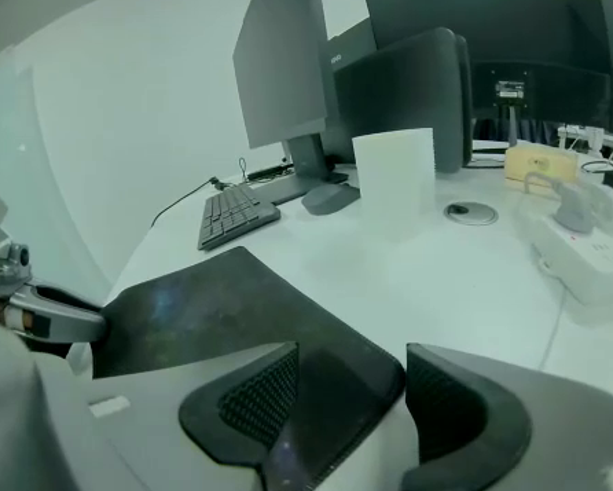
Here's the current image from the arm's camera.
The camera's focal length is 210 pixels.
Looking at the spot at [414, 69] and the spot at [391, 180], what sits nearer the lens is the spot at [391, 180].
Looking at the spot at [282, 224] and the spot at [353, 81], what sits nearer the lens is the spot at [282, 224].
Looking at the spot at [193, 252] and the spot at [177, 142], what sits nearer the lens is the spot at [193, 252].
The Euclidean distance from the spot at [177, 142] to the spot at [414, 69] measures 65.2 in.
